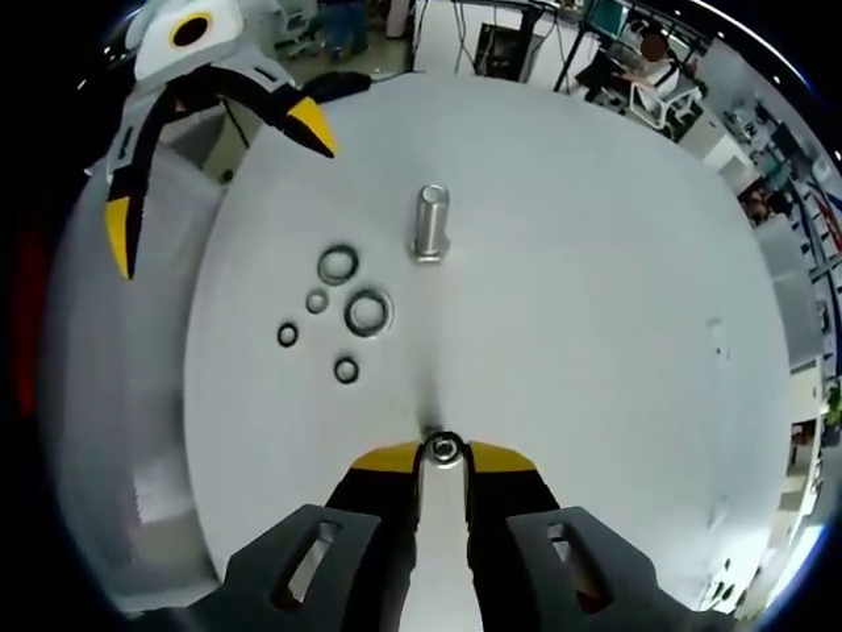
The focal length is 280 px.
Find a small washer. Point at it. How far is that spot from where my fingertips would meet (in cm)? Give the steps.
Where the fingertips would meet: pixel (440, 448), depth: about 12.5 cm
Small washer: pixel (337, 266), depth: about 20.8 cm
Forward = object depth - fingertip depth = 20.8 - 12.5 = 8.3 cm
Right of the fingertips: about -7.9 cm
Down from the fingertips: about -10.5 cm
Distance = sqrt(forward^2 + right^2 + down^2) = sqrt(8.3^2 + (-7.9)^2 + (-10.5)^2) = 15.5 cm
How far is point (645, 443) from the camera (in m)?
0.180
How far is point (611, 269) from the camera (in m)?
0.229
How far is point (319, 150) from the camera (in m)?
0.155
